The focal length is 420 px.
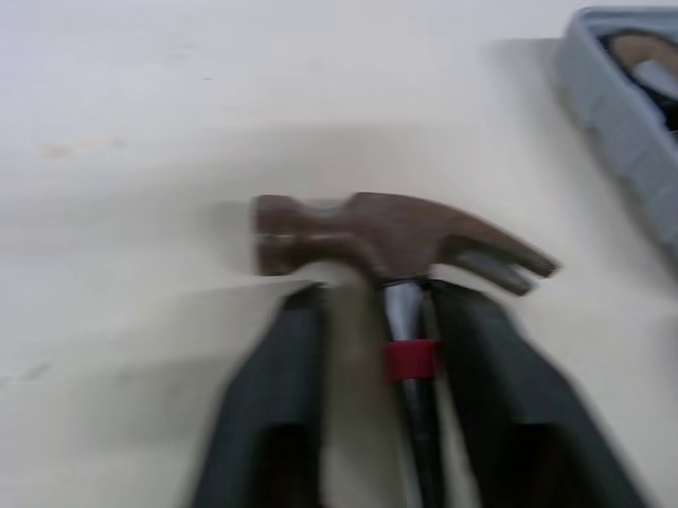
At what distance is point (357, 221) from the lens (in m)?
0.100

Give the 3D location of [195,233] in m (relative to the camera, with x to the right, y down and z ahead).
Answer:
(-0.039, -0.005, 0.111)

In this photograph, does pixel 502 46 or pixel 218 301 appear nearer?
pixel 218 301

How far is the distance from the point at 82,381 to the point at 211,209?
0.052 metres

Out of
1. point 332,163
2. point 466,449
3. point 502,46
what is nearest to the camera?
point 466,449

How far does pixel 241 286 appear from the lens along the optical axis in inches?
4.15

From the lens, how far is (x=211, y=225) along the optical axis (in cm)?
11.2

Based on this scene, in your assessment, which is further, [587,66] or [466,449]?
[587,66]

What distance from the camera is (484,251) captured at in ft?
0.342

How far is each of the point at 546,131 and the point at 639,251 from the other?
0.168ft

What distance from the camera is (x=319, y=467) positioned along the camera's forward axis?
2.56 inches

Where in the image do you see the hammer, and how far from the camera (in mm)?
(393, 232), 100 mm

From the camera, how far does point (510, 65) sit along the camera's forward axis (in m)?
0.165

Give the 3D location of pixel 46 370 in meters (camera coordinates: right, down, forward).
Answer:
(-0.066, 0.026, 0.091)

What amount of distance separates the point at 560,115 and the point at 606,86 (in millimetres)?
21

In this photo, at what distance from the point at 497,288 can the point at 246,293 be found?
6.5cm

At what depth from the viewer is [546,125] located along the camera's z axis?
14.8cm

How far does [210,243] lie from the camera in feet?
0.360
